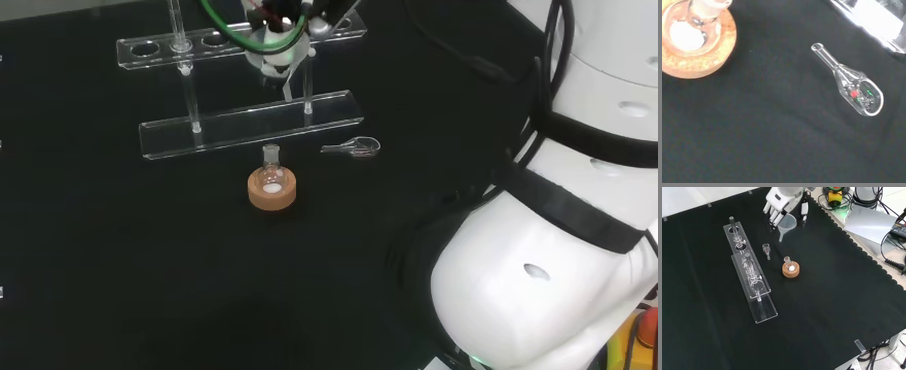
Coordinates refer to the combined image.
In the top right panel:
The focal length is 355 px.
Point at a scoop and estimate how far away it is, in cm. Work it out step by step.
Pixel: (853, 85)
Edges: (812, 44), (880, 111)
Size in pixels = √((880 - 812)² + (111 - 44)²) = 95 px
True size ≈ 10.9 cm
Depth = focal length × true size / size in pixels = 355 × 10.9 / 95 = 40.7 cm
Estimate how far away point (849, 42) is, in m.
0.432
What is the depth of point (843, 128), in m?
0.403
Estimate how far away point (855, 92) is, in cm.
40.5
